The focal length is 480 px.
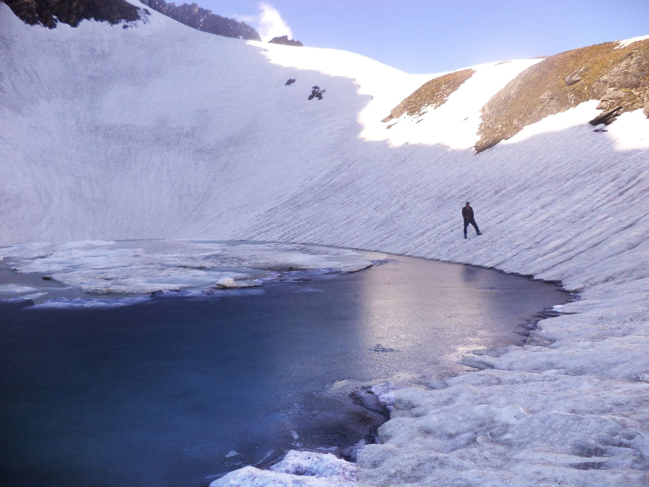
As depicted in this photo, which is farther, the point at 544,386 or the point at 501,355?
the point at 501,355

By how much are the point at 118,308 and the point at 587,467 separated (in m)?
7.90

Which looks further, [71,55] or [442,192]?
[71,55]

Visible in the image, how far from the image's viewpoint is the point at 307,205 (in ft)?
84.2

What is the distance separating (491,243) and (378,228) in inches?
240

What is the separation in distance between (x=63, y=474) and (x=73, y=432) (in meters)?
0.66

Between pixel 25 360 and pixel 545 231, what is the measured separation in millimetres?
12259

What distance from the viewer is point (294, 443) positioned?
3932 millimetres

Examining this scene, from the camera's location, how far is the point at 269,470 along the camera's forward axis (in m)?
3.42

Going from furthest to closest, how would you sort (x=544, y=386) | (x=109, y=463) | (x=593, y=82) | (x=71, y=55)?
(x=71, y=55) → (x=593, y=82) → (x=544, y=386) → (x=109, y=463)

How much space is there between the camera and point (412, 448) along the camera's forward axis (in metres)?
3.65

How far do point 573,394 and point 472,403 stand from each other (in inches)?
32.1

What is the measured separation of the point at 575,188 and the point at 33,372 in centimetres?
1462

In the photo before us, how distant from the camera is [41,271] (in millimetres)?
13547

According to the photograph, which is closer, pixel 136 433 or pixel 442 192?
pixel 136 433

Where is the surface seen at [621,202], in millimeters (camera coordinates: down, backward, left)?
(-1070, -12617, -7757)

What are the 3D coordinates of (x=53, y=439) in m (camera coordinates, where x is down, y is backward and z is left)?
(1.61, -3.98, 2.23)

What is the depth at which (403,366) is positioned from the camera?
221 inches

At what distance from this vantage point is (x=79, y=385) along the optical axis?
5.12m

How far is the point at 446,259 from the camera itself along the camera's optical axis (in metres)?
14.7

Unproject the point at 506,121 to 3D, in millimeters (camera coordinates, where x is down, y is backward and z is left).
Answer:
(-5612, -22281, -8400)

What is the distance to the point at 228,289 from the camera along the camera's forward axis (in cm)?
1047

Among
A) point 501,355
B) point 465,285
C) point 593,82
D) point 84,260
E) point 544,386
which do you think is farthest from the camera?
point 593,82
